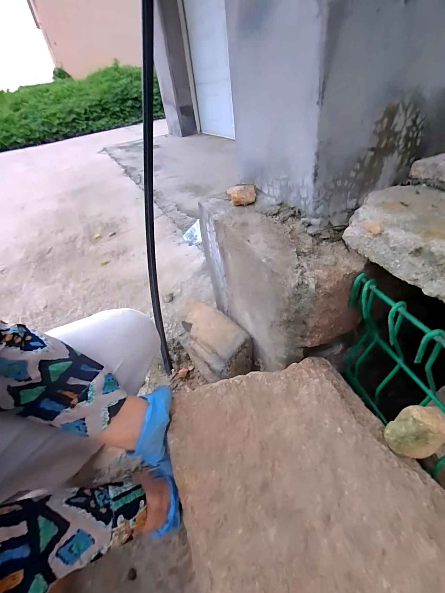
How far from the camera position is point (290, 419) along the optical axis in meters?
0.376

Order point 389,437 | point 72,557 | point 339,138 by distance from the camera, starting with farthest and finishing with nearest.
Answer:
point 339,138 > point 389,437 > point 72,557

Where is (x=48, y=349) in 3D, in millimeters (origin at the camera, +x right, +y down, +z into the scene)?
(-190, 58, 304)

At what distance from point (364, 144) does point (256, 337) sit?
0.383m

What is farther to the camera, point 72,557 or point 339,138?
point 339,138

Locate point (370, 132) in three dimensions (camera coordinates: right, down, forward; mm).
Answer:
(229, -254, 412)

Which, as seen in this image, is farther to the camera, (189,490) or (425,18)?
(425,18)

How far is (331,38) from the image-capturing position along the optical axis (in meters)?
0.311

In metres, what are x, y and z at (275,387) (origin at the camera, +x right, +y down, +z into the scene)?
(0.081, 0.139, 0.421)

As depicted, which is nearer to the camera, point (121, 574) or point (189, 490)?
point (189, 490)

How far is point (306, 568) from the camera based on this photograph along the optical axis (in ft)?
0.838

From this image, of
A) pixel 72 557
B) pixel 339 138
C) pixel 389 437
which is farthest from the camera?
pixel 339 138

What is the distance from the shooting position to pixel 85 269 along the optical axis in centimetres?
122.8

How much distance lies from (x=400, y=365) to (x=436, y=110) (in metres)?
0.425

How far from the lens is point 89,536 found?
29.3 cm

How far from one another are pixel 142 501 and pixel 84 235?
1.580 metres

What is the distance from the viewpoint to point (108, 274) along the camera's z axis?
118.2 centimetres

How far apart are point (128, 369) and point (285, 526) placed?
24.0 cm

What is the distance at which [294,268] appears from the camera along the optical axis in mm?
396

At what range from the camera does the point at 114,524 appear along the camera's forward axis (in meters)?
0.315

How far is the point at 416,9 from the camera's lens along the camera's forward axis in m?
0.334

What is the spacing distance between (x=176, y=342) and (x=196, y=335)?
5.76 inches

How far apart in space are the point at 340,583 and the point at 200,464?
0.164 m
